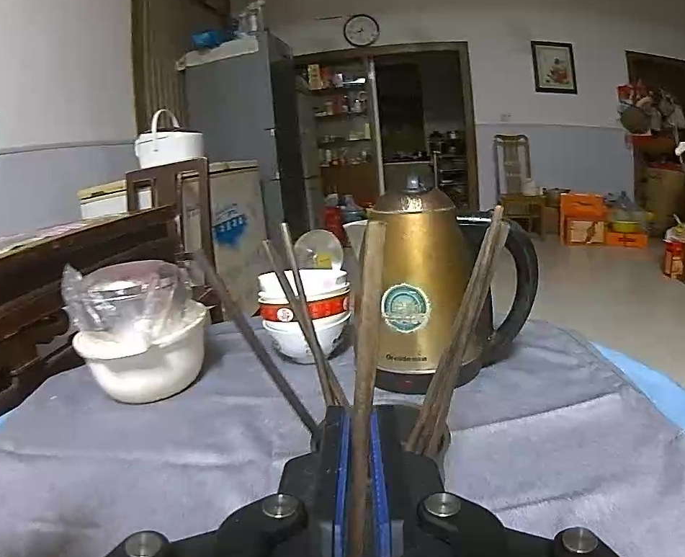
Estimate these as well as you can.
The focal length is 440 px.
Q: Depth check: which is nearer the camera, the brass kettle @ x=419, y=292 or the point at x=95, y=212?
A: the brass kettle @ x=419, y=292
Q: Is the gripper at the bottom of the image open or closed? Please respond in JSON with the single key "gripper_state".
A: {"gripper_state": "closed"}
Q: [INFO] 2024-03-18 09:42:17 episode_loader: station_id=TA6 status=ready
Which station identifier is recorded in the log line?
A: The recorded station identifier is TA6.
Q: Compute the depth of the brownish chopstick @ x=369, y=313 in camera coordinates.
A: 13 cm
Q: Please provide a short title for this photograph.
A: Robot Gripper at a Household Table
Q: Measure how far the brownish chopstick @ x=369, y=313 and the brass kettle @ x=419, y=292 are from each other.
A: 32 cm
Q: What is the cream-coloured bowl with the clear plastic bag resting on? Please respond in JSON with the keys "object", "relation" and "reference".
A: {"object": "cream-coloured bowl", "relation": "on", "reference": "grey cloth"}
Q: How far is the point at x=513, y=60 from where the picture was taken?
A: 391 cm
